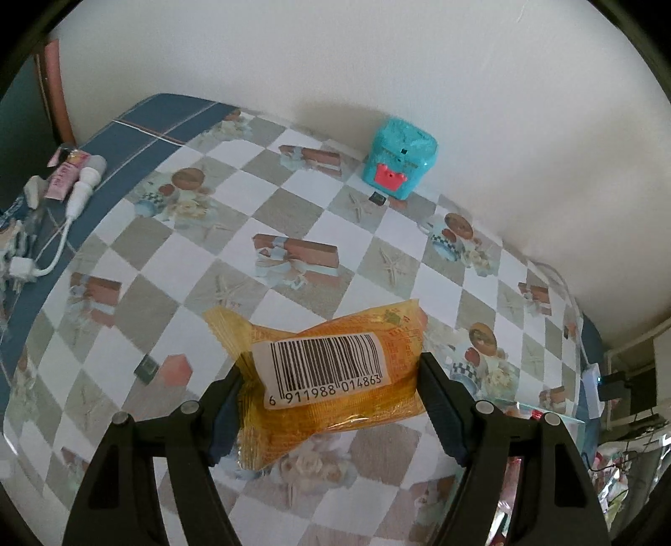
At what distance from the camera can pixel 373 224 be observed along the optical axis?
0.309 metres

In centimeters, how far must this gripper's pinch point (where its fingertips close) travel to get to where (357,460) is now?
13.5

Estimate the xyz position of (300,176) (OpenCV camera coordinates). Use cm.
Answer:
(-4.5, -14.9, 31.8)

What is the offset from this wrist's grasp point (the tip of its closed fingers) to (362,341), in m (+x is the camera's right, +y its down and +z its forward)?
(0.011, -0.013, -0.028)

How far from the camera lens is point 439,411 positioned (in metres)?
0.081

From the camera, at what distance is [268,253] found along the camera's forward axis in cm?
25.8

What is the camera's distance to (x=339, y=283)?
26.3 cm

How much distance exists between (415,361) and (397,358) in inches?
0.44

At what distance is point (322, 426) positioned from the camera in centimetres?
9.3

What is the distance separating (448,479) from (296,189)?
0.383 meters

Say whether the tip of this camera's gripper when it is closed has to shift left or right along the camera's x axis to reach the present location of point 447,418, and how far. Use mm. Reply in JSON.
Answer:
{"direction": "right", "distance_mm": 39}

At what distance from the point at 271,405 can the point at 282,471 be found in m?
0.146

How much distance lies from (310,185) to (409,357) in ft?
0.889

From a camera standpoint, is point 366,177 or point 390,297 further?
point 366,177

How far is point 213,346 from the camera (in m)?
0.207

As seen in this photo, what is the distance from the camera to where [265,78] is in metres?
0.310

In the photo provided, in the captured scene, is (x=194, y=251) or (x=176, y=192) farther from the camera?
(x=176, y=192)

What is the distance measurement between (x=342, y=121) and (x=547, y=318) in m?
0.474

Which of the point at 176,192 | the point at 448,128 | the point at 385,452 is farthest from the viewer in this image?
the point at 448,128

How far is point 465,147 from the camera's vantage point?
0.964 ft

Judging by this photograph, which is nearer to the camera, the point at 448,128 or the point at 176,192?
the point at 176,192

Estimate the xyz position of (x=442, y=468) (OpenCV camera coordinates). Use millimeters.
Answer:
(112, 186, 201)

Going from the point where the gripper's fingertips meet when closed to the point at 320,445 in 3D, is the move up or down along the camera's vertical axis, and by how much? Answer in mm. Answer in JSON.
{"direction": "down", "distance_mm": 100}

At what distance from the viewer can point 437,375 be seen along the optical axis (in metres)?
0.090

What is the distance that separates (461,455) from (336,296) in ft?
0.671

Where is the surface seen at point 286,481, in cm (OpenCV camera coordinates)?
(-4.1, 16.4, 17.1)

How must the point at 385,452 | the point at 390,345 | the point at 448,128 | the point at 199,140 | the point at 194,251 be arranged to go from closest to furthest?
1. the point at 390,345
2. the point at 385,452
3. the point at 194,251
4. the point at 448,128
5. the point at 199,140
